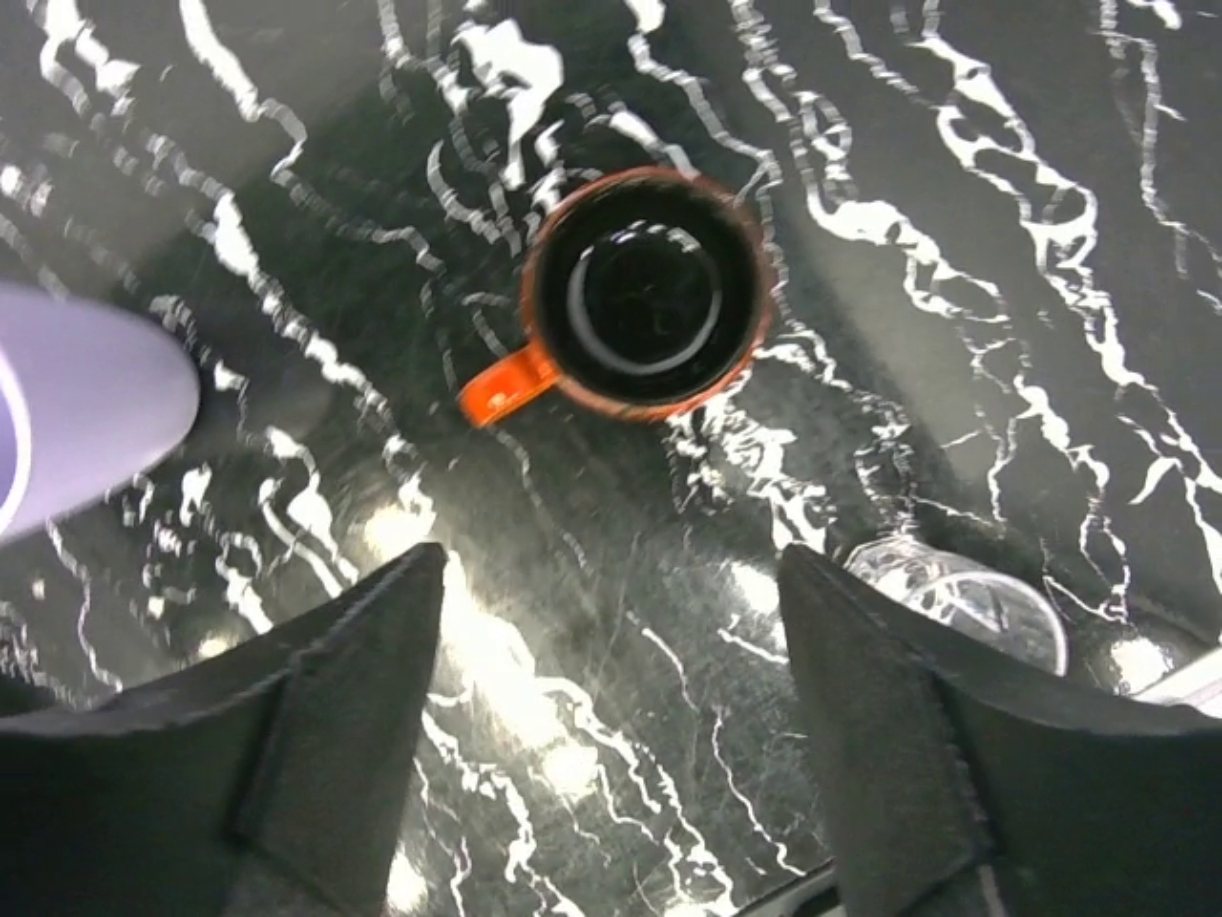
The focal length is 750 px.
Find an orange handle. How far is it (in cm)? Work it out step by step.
Position in the image: (516, 381)
Edge pixels: (466, 413), (547, 359)
Span in pixels = sqrt((547 - 466)**2 + (413 - 359)**2) = 97 px
Actual span ~ 3.2 cm
Depth = focal length * actual span / span in pixels = 750 * 3.2 / 97 = 24.7 cm
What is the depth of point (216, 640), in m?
0.31
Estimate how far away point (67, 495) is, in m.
0.22
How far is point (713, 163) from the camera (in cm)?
27.9
